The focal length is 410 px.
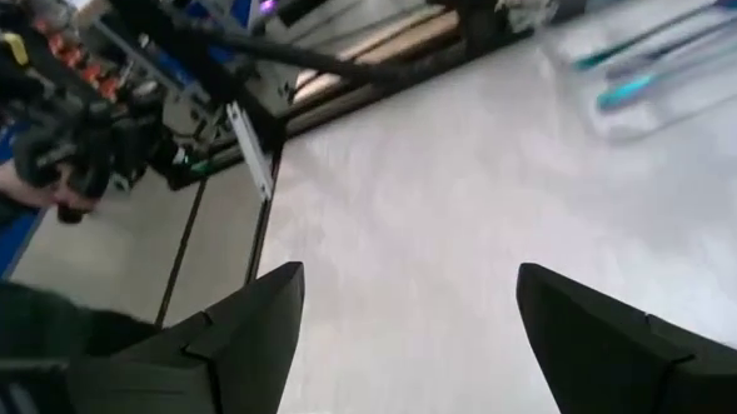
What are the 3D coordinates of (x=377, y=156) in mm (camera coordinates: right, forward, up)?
(13, 585, 72)

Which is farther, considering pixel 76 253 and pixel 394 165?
pixel 76 253

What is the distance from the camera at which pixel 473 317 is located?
372mm

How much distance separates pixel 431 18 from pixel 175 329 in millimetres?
659

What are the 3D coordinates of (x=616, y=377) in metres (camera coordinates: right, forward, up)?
(0.043, 0.069, -0.030)

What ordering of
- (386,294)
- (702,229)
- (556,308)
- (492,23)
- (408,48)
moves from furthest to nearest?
1. (408,48)
2. (492,23)
3. (386,294)
4. (702,229)
5. (556,308)

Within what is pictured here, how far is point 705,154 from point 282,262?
48.7cm

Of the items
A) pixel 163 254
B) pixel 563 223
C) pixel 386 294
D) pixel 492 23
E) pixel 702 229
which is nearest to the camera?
pixel 702 229

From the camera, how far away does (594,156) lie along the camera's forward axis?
15.75 inches

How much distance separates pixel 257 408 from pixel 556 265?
340mm

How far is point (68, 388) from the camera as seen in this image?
0.116 feet

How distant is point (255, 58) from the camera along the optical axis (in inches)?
23.10

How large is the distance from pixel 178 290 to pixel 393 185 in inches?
76.46

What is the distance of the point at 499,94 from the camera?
1.705 ft

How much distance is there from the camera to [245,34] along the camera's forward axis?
572 millimetres

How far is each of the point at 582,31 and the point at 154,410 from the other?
23.24 inches

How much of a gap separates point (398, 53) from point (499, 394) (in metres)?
0.496

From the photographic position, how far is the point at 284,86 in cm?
72.0

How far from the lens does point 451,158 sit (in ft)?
1.653

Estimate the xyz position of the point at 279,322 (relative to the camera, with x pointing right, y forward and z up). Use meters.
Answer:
(-0.019, 0.088, -0.025)

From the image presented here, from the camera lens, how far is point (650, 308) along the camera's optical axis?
0.987 ft

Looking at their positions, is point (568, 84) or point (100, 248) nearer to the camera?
point (568, 84)

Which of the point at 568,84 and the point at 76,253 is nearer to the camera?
the point at 568,84
